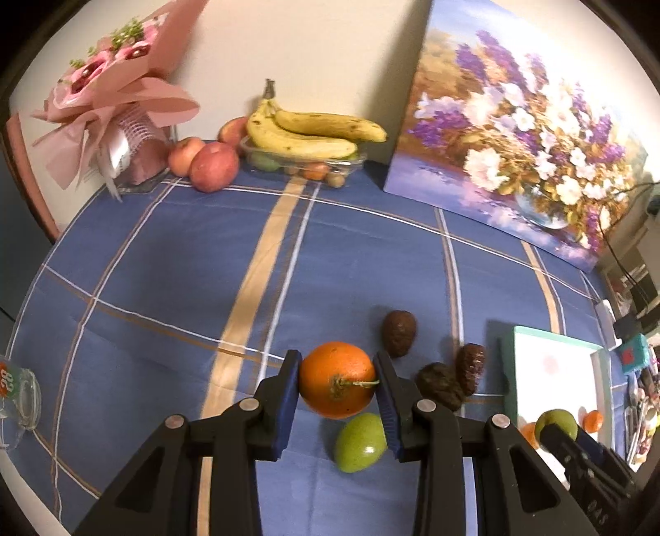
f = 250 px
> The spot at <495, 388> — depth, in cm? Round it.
23 cm
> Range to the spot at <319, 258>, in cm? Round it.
28 cm
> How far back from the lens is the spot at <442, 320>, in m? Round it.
0.26 m
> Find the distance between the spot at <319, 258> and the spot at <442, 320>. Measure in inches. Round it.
6 in
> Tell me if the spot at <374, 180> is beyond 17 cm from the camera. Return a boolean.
true
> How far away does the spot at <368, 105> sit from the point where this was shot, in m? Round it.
0.34 m
